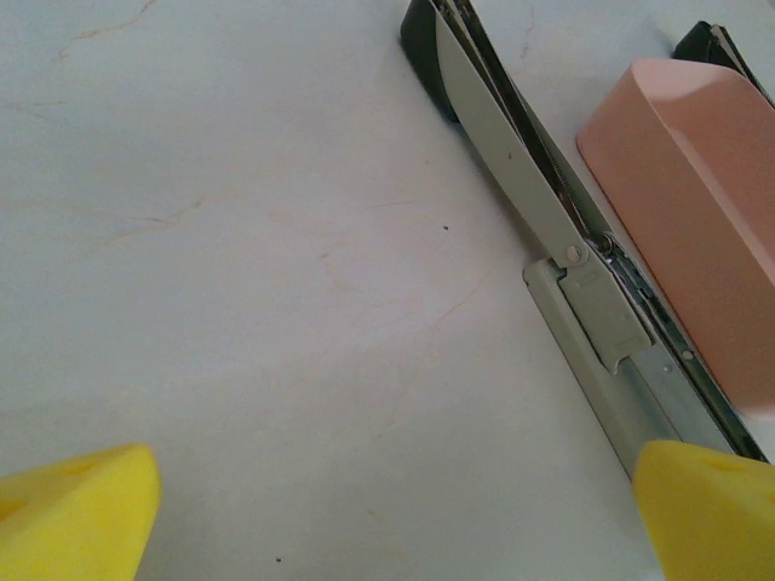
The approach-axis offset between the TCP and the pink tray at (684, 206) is 5.3 inches.
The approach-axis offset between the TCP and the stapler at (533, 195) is 4.5 inches.
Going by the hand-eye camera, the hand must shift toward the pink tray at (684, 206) up.
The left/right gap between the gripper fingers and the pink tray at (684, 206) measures 5.0 inches to the right.
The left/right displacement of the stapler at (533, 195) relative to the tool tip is 2.1 inches to the right.
